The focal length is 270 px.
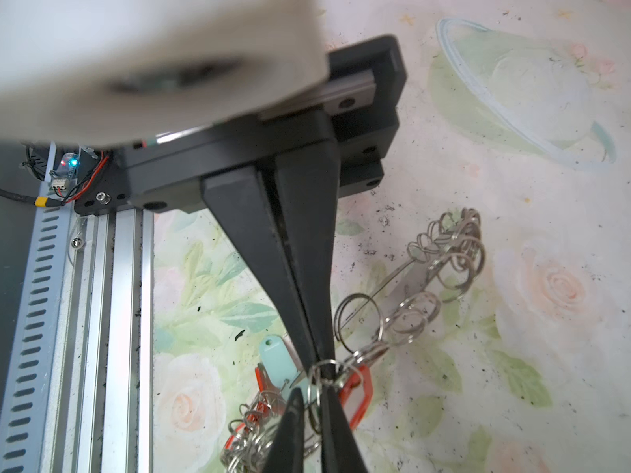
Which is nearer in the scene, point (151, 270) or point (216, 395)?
point (216, 395)

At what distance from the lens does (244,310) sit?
24.7cm

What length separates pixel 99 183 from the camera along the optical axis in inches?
11.62

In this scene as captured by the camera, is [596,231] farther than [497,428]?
Yes

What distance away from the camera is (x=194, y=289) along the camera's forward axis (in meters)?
0.257

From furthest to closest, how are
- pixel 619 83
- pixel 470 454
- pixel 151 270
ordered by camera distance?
pixel 619 83, pixel 151 270, pixel 470 454

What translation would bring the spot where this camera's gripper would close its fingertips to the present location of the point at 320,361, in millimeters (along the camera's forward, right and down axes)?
(7, 5, -11)

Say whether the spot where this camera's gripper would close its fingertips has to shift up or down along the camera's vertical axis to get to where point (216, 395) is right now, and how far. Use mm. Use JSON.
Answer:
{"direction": "down", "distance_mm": 73}

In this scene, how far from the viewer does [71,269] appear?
10.57 inches

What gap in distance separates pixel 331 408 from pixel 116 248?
0.976ft

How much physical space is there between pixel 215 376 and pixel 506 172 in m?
0.356

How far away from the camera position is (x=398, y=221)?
279 mm

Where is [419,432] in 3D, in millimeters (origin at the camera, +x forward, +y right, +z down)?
(207, 84, 147)

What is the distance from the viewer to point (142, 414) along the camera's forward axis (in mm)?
218

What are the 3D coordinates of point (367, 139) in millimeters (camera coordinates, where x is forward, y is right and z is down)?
(109, 21, -36)

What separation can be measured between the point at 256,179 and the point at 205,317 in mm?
203

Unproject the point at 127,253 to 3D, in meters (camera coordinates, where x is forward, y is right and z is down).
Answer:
(0.275, -0.197, 0.017)

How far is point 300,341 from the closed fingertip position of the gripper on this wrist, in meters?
0.019

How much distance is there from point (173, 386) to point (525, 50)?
557 millimetres

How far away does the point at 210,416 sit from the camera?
0.215 metres

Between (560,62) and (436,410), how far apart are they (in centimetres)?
43.3

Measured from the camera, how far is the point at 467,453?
20.1 cm

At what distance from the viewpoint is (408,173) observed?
11.86 inches

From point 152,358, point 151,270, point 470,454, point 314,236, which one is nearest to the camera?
point 314,236

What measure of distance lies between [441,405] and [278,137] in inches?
9.29

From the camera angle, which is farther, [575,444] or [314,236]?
[575,444]

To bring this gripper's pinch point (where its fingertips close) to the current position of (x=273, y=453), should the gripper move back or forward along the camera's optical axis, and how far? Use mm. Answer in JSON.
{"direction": "back", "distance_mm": 32}
